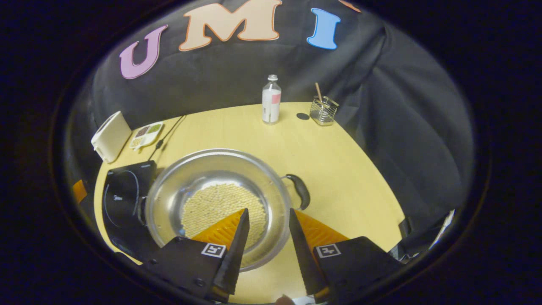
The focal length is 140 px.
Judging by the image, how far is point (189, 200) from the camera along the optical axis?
249 mm

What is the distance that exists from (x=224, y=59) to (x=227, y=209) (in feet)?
1.781

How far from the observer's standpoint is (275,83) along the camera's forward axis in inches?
14.59

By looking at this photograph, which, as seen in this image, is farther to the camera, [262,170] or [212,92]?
[212,92]

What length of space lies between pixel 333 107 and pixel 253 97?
0.333 m

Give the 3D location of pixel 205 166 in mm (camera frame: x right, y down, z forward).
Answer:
(-142, 25, 262)

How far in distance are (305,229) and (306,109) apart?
1.918 ft

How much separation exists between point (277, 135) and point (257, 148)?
87 millimetres

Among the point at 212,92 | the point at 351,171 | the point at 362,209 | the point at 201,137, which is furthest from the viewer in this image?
the point at 212,92

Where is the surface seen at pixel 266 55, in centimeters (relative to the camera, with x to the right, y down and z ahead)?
(-2.1, -43.2, 38.0)

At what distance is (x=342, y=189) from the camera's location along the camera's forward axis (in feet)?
0.992

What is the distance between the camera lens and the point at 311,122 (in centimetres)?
49.5

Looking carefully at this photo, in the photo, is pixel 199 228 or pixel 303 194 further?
pixel 303 194

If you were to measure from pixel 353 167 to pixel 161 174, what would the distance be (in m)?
0.493

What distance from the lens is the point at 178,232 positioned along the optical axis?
184 mm

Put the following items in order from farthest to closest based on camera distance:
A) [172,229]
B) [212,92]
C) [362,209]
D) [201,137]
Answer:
[212,92] → [201,137] → [362,209] → [172,229]

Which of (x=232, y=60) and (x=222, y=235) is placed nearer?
(x=222, y=235)

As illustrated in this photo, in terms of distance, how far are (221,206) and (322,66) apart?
70.2cm

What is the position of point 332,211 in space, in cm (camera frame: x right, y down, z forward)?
(13.7, 14.2, 26.2)

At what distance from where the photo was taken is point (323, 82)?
53.6cm

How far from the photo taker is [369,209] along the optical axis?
25.9 cm

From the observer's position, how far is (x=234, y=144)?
38.7 cm

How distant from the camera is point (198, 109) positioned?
497 millimetres
